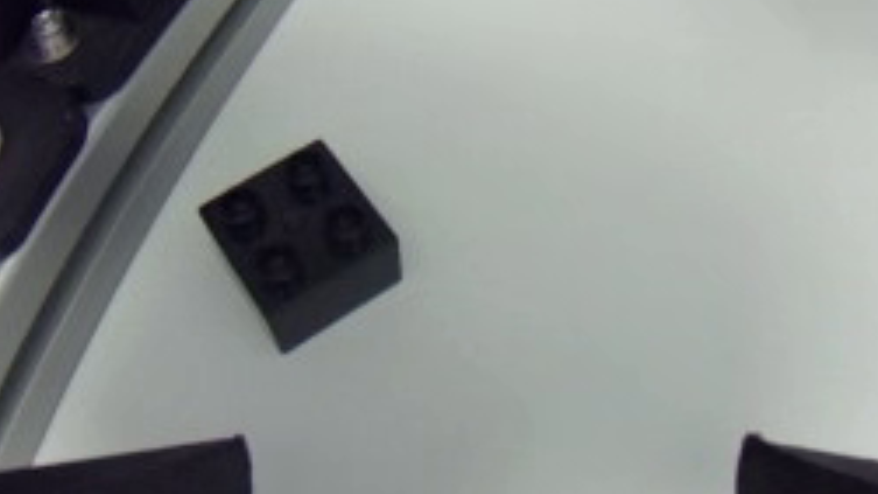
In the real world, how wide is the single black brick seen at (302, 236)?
31mm
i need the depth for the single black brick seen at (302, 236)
161mm
